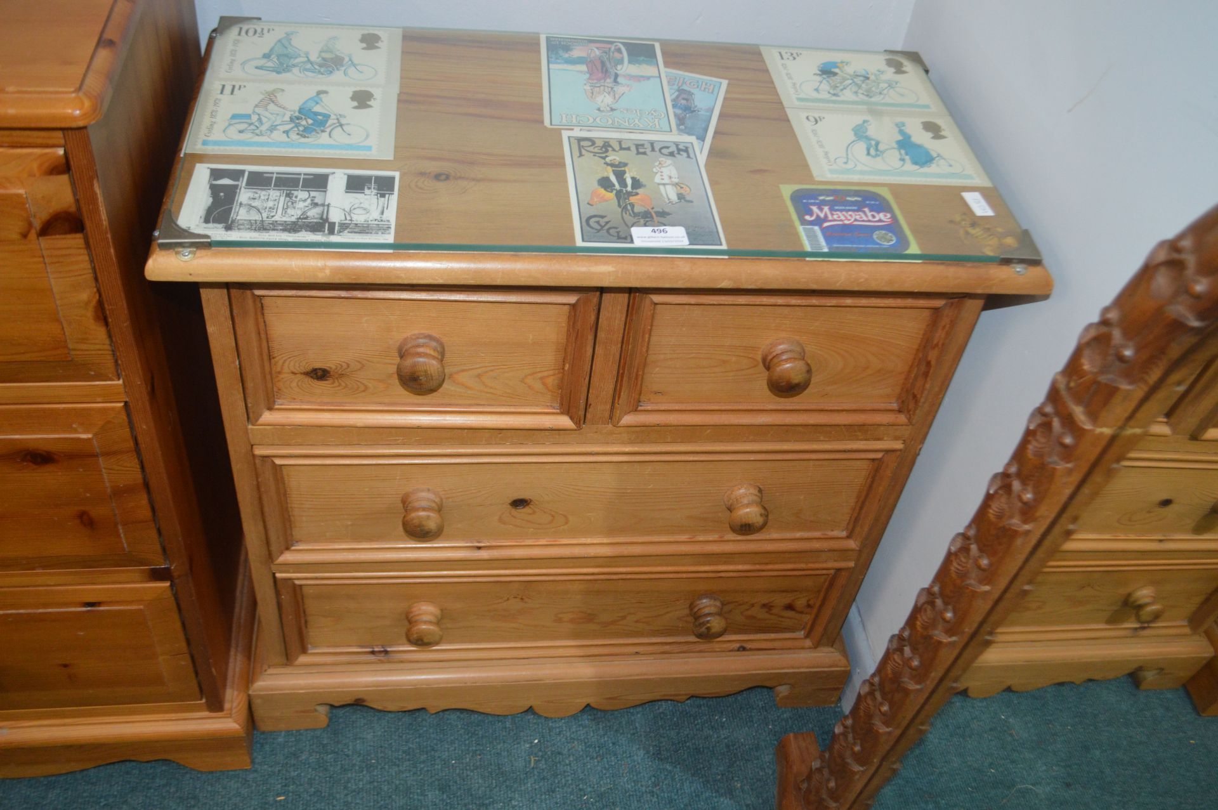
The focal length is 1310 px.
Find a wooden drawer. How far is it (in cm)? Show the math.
Location: (568, 496)
Opposite edges: (271, 501), (884, 476)
Span in the image = √((884 − 271)² + (501 − 476)²) = 614 px
Real span ≈ 48.5 cm
Depth = focal length × real span / span in the image = 1310 × 48.5 / 614 = 103.5 cm
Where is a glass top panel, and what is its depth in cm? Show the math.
Location: (524, 163)
Opposite edges: (183, 157), (993, 188)
Span in the image = √((993 − 183)² + (188 − 157)²) = 811 px
Real span ≈ 57.1 cm
Depth = focal length × real span / span in the image = 1310 × 57.1 / 811 = 92.2 cm
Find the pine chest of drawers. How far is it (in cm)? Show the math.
Location: (568, 422)
Opposite edges: (239, 470), (1049, 288)
Span in the image = √((1049 − 239)² + (470 − 288)²) = 830 px
Real span ≈ 62.7 cm
Depth = focal length × real span / span in the image = 1310 × 62.7 / 830 = 99.0 cm
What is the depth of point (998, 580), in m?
0.823
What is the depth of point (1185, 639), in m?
1.148
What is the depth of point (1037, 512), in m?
0.778
